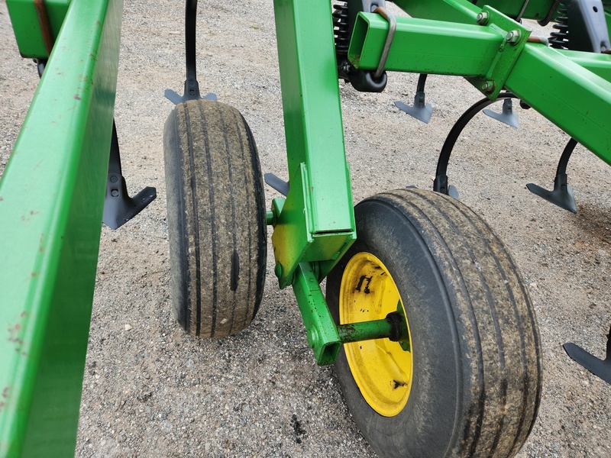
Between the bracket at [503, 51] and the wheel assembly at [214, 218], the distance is 95 centimeters.
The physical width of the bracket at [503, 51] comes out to 15 centimeters.
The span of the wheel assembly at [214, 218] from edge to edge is 28 centimeters.
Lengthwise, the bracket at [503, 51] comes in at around 24 centimeters.
